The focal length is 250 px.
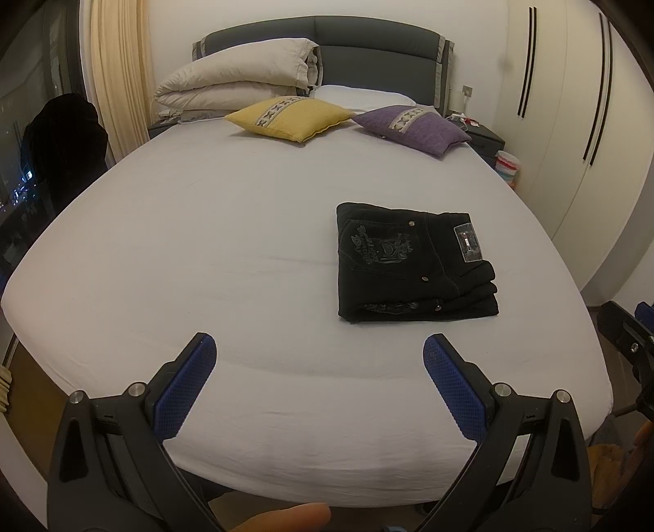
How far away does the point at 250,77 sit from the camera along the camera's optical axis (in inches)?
35.09

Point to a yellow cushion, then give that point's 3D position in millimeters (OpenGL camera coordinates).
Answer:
(294, 119), at (-80, 417, -627)

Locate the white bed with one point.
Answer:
(204, 246)

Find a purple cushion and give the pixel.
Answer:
(413, 127)

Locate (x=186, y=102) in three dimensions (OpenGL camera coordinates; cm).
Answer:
(-68.3, 82.2, -92.9)

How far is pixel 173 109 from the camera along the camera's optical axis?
39.73 inches

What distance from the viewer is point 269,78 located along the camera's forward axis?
35.63 inches

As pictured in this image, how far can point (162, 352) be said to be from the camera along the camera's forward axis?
0.228 metres

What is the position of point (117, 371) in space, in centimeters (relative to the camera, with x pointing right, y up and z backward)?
(-23.6, -12.0, -20.0)

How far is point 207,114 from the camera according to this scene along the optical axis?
1006 millimetres

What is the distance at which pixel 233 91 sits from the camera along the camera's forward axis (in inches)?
36.40

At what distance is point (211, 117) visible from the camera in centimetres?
101.5

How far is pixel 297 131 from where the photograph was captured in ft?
2.047

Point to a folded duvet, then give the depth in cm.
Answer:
(237,86), 91.7 cm
